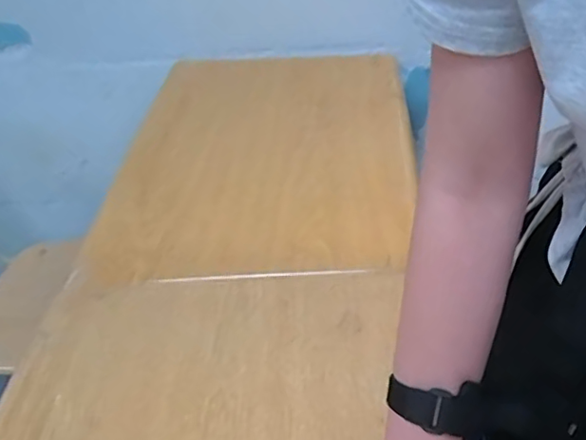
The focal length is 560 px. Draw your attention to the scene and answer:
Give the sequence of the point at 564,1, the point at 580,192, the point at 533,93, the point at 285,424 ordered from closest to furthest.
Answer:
the point at 564,1
the point at 533,93
the point at 580,192
the point at 285,424

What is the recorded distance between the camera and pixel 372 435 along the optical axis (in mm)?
459

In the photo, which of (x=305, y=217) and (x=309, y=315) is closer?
(x=309, y=315)

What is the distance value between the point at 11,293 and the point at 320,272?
2.742 ft

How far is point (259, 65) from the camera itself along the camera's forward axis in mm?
1128

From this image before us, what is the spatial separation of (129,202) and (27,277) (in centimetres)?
60.0

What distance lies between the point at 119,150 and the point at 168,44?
0.311 m

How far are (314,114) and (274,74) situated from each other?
0.610 ft

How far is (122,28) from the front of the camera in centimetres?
132.0

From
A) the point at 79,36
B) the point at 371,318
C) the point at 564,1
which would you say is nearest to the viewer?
the point at 564,1

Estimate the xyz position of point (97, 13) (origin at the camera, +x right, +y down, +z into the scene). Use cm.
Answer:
(-38.6, -41.9, 129.1)

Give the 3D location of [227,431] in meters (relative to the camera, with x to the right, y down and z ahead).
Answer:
(-0.054, 0.183, 0.494)

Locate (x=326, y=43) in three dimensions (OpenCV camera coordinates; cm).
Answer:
(7.7, -36.7, 121.5)

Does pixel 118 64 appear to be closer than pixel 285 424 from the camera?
No

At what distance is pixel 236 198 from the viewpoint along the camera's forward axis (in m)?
0.789

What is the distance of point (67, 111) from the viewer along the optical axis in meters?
1.389

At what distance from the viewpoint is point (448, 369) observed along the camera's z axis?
33.5 cm

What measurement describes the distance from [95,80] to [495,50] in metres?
1.250

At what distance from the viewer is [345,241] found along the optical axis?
2.198ft

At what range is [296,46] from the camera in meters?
1.247

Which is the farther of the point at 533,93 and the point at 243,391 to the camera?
the point at 243,391

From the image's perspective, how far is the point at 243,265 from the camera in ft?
2.202

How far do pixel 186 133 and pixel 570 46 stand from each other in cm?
76.9
